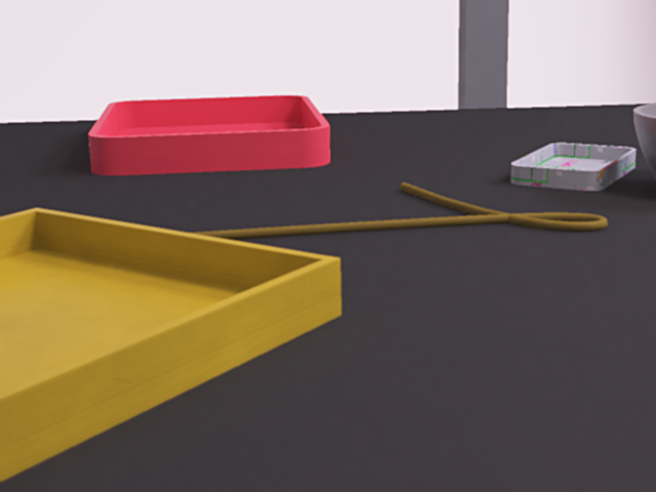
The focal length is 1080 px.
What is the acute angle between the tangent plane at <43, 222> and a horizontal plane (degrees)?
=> 90
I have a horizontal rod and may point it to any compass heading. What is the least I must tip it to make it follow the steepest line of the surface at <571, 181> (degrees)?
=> 90
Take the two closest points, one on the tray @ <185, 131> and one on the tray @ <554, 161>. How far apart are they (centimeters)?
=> 14.0
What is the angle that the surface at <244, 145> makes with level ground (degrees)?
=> 90
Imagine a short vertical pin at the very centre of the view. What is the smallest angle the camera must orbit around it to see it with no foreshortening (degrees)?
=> 15
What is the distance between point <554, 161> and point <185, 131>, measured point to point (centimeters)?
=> 32.3
